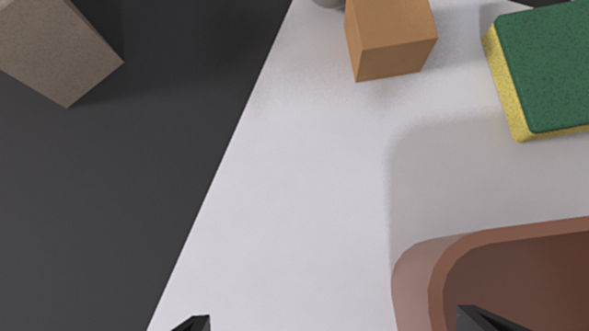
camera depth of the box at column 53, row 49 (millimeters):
216
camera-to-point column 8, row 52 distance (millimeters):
199
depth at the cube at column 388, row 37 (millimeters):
210
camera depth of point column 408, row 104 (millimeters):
243
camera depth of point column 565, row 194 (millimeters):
225
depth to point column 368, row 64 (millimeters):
226
